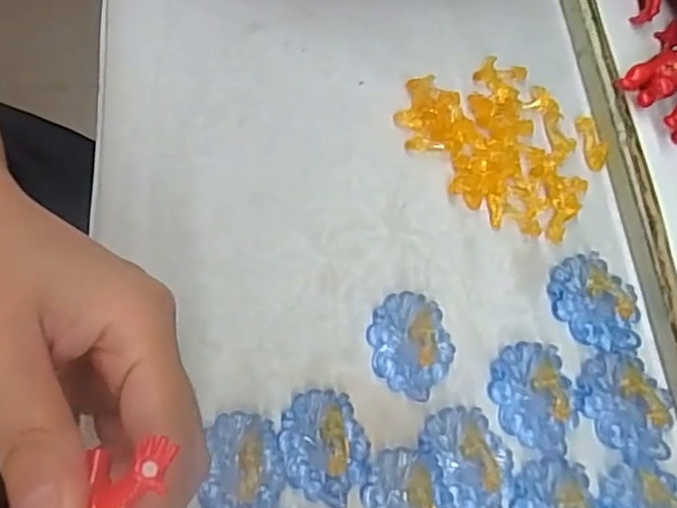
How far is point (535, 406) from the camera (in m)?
0.231
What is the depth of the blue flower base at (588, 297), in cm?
24.7
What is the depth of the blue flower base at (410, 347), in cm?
23.6
